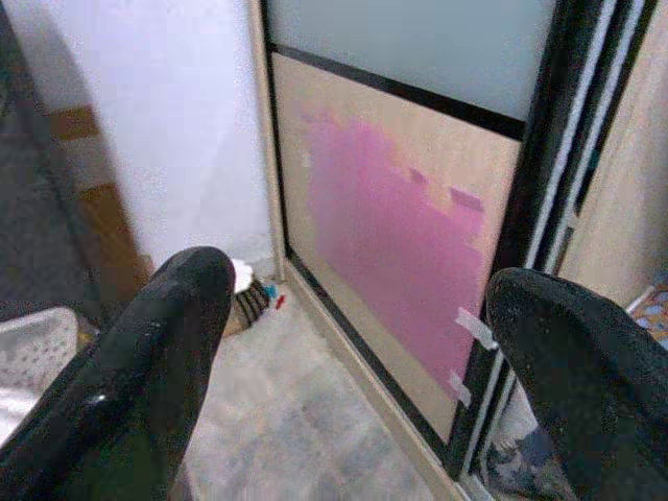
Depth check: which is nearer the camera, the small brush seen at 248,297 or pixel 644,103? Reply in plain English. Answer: When the small brush seen at 248,297 and pixel 644,103 are compared by distance to the camera, the closer is pixel 644,103.
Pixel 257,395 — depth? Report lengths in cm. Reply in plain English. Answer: Looking through the camera, pixel 257,395 is about 99.5 cm away.
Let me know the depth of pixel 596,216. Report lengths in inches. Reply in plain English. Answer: Pixel 596,216 is at a depth of 22.3 in.
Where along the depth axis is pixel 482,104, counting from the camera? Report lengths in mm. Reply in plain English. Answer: From the viewpoint of this photo, pixel 482,104 is 503 mm away.
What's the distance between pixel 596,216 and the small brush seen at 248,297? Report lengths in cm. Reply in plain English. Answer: Between pixel 596,216 and the small brush seen at 248,297, the distance is 87.1 cm.
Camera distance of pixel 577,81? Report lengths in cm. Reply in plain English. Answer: From where the picture was taken, pixel 577,81 is about 39.8 cm away.
